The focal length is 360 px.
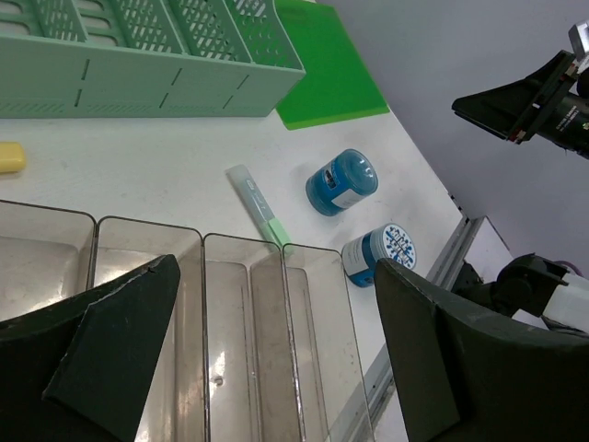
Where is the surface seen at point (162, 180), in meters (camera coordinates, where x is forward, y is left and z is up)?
(0.362, 0.125, 0.044)

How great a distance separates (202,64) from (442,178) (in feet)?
2.08

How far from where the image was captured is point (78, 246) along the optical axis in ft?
0.95

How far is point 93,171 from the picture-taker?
0.32 metres

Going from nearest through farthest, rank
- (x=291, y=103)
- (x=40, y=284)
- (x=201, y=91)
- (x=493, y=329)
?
(x=493, y=329)
(x=40, y=284)
(x=201, y=91)
(x=291, y=103)

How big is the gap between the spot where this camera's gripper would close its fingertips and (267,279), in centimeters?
20.5

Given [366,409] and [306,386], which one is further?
[306,386]

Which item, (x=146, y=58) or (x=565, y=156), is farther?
(x=565, y=156)

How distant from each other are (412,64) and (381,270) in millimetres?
725

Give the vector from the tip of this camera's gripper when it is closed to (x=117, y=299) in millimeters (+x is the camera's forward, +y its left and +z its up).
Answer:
(-49, 42, -4)

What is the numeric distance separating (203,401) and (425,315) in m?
0.20

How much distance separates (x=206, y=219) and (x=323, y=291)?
14.9cm

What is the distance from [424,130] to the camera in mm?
779

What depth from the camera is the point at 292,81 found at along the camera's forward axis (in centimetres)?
43.8

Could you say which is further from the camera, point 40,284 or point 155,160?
point 155,160

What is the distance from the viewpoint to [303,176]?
0.49 meters

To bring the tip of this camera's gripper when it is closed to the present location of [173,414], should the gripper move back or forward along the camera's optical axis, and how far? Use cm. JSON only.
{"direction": "forward", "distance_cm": 13.5}

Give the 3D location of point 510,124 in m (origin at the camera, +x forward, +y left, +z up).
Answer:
(0.431, -0.268, 0.120)

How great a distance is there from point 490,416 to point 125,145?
14.39 inches

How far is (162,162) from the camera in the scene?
0.37 m

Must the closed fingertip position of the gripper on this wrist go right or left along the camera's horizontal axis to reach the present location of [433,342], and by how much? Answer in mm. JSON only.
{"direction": "right", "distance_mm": 42}

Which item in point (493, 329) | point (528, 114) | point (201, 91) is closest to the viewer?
point (493, 329)

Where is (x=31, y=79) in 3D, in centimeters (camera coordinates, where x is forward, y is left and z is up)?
(27.4, 19.6, 11.1)

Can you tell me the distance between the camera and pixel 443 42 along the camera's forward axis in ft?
2.27

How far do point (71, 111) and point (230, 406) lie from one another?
29.9cm

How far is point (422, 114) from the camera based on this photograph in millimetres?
767

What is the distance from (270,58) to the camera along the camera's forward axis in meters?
0.46
